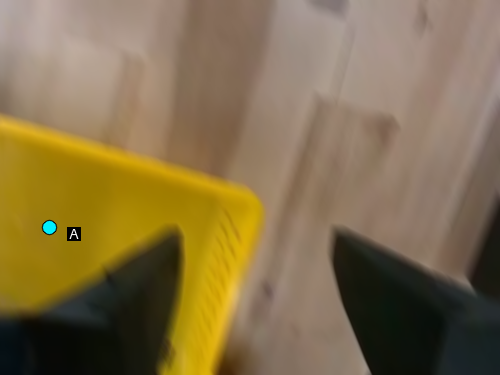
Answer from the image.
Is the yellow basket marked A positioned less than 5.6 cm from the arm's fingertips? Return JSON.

{"answer": false}

